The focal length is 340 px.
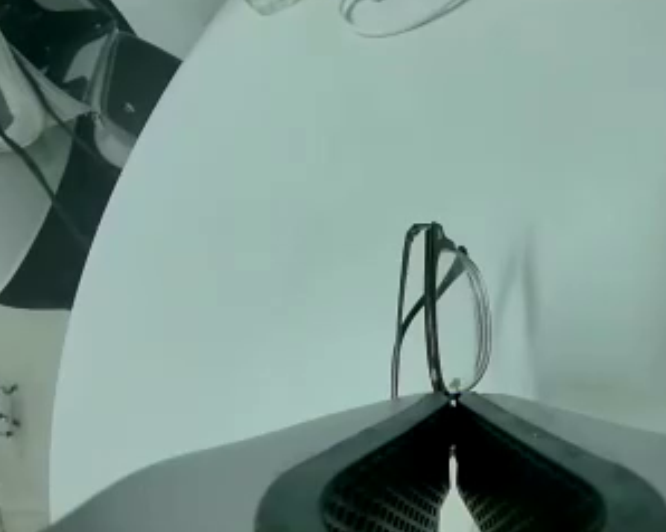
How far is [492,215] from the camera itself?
0.602ft

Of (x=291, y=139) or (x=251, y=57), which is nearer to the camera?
(x=291, y=139)

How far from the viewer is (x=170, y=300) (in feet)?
0.950

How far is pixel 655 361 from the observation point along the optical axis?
0.395 ft

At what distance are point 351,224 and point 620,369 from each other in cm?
18.4

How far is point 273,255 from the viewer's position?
251 millimetres

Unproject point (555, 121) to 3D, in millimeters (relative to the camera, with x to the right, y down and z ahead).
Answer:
(142, -97, 177)

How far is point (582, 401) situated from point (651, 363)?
0.142 feet

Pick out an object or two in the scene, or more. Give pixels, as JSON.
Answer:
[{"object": "thin black glasses", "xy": [436, 309]}]

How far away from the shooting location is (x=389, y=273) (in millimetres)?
205

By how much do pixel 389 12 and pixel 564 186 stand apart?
9.90 inches

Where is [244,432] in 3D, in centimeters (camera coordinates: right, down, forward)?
(-6.2, 10.9, 22.5)

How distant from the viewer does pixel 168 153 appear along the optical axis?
0.358 metres

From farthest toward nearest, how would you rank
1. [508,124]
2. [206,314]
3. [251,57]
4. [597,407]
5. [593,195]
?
[251,57]
[206,314]
[508,124]
[593,195]
[597,407]

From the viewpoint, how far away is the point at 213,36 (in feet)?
1.363

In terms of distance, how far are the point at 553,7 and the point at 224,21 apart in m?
0.425

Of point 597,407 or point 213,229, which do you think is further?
point 213,229

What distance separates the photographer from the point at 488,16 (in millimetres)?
227
